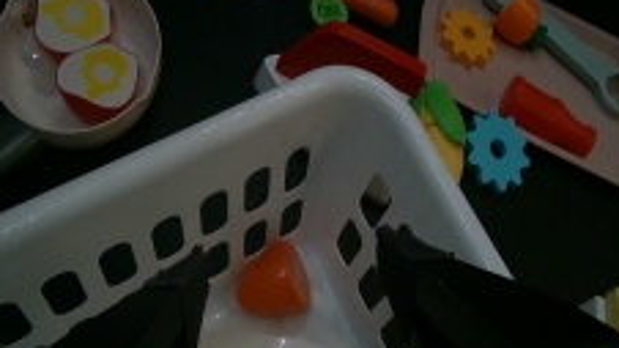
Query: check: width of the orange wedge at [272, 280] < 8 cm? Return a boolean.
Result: true
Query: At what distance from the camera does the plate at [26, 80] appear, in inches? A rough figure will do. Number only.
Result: 12
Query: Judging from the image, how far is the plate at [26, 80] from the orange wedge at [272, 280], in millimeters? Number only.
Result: 211
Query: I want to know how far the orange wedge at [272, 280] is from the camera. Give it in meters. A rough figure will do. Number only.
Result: 0.26
